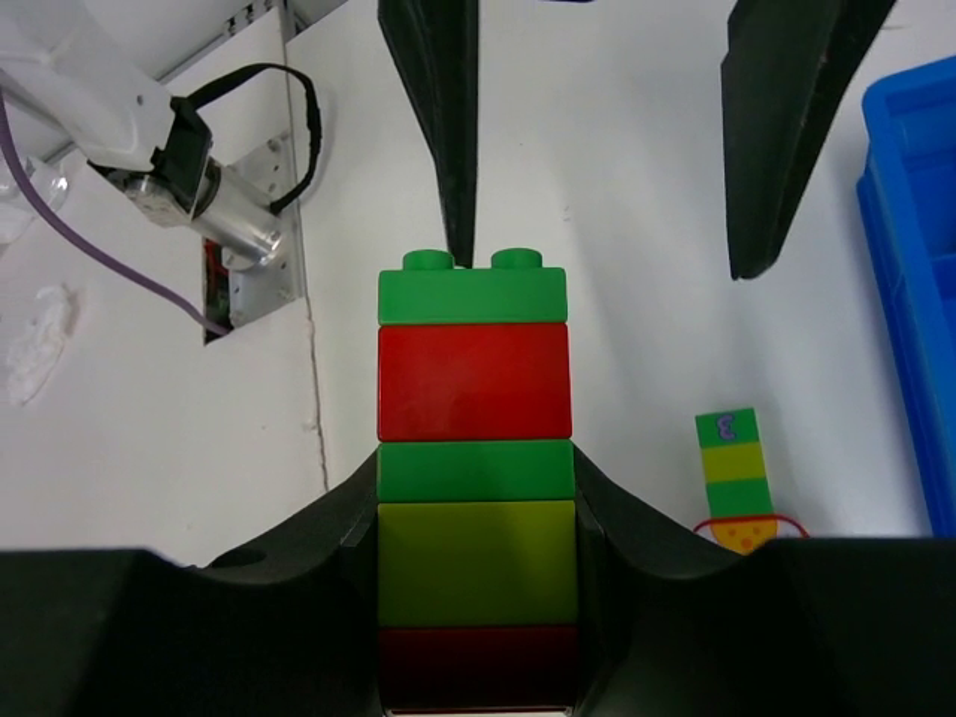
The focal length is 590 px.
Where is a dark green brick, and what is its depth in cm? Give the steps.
Pixel: (732, 499)
Endpoints: (709, 500), (770, 495)
Apparent size = √((770 - 709)² + (500 - 495)²) = 61 px
Actual size ≈ 3.1 cm
Distance from the camera = focal length · actual size / apparent size = 590 · 3.1 / 61 = 30.0 cm
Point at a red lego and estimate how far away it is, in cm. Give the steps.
Pixel: (459, 381)
Endpoints: (380, 383), (570, 380)
Apparent size = √((570 - 380)² + (383 - 380)²) = 190 px
Actual size ≈ 3.1 cm
Distance from the camera = focal length · actual size / apparent size = 590 · 3.1 / 190 = 9.6 cm
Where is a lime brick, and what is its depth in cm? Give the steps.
Pixel: (459, 563)
Endpoints: (379, 566), (576, 562)
Apparent size = √((576 - 379)² + (566 - 562)²) = 197 px
Actual size ≈ 3.1 cm
Distance from the camera = focal length · actual size / apparent size = 590 · 3.1 / 197 = 9.3 cm
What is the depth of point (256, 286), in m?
0.564
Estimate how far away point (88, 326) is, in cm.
68.0
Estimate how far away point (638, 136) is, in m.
0.431
